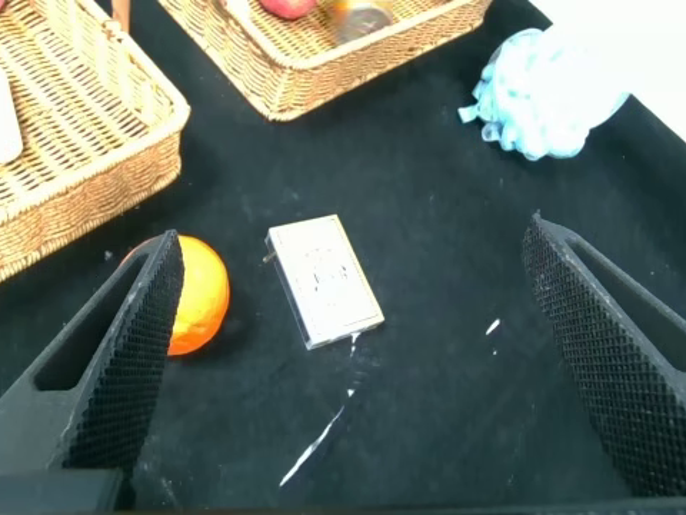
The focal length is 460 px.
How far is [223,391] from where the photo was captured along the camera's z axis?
0.31m

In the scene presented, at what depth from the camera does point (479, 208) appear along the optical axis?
0.48 metres

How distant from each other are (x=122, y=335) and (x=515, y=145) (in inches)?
19.55

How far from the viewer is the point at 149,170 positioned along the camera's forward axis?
0.33 meters

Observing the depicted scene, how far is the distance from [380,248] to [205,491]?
0.23 m

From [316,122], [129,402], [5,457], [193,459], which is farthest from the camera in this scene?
[316,122]

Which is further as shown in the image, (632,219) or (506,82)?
(632,219)

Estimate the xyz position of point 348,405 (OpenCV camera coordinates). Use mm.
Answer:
(3, 107, 334)

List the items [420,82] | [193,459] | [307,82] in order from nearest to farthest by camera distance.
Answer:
1. [193,459]
2. [307,82]
3. [420,82]

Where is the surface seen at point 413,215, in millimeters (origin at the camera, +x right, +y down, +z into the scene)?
(66, -40, 440)

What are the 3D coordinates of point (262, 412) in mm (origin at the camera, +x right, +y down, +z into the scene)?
(-55, 105, 311)

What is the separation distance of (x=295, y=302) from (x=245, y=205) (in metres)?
0.10

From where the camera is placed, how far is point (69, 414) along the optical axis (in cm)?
6.9

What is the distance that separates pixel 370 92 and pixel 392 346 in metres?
0.28

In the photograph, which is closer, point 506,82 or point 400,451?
point 400,451

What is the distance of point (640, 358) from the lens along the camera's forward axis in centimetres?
8.6

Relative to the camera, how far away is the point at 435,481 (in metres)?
0.33

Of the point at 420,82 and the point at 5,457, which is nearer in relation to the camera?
the point at 5,457

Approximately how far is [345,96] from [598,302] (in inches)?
16.67

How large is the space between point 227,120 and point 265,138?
0.04 m

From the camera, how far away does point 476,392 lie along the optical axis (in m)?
0.38

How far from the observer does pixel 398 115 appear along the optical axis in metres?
0.49

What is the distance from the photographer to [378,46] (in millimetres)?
452
